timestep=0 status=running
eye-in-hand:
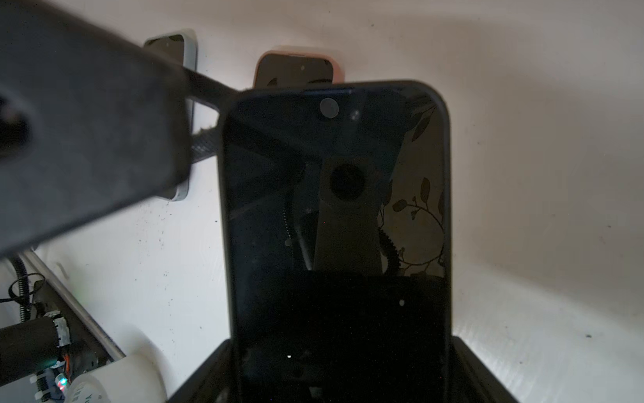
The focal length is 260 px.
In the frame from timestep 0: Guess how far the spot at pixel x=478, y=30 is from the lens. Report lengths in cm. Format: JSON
{"result_cm": 14.4}
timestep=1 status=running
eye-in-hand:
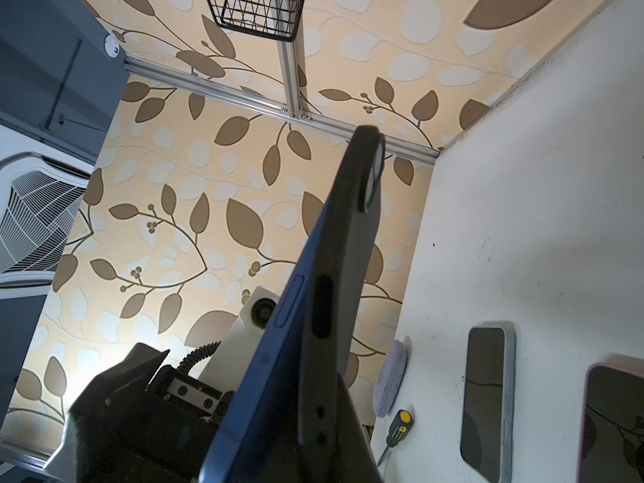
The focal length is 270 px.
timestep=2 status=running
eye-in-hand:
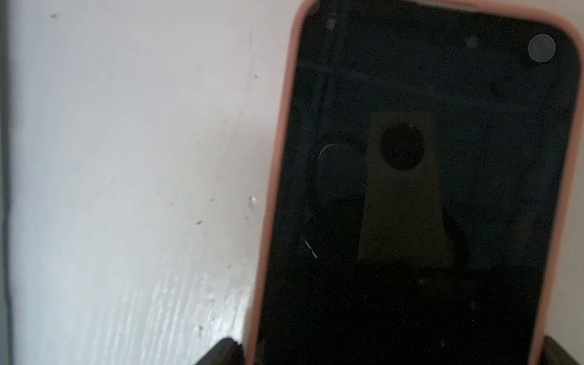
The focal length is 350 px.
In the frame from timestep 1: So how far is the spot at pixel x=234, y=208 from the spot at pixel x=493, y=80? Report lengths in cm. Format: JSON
{"result_cm": 66.2}
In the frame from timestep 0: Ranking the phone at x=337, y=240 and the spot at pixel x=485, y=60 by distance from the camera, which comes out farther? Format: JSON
{"result": "spot at pixel x=485, y=60"}
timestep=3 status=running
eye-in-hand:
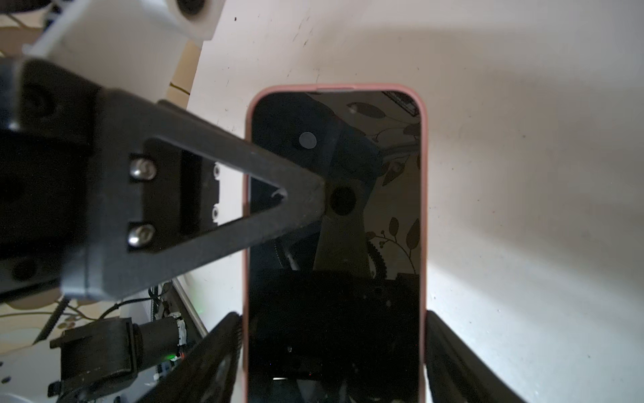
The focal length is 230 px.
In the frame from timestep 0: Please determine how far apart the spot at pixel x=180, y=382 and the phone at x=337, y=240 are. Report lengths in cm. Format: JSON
{"result_cm": 29.4}
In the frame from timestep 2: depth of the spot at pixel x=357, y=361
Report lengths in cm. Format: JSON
{"result_cm": 9.0}
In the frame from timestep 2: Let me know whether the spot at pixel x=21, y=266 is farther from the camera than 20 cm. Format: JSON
{"result": false}
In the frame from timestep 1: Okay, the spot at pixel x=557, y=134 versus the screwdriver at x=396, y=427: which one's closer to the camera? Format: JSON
{"result": "spot at pixel x=557, y=134"}
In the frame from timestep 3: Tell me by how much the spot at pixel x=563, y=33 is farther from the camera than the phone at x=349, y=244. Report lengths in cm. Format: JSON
{"result_cm": 5.7}
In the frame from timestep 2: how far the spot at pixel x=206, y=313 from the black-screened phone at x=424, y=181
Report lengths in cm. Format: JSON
{"result_cm": 7.2}
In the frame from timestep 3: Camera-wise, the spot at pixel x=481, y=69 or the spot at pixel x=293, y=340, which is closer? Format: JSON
{"result": "spot at pixel x=293, y=340"}
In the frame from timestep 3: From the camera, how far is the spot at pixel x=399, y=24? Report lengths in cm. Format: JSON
{"result_cm": 21.6}
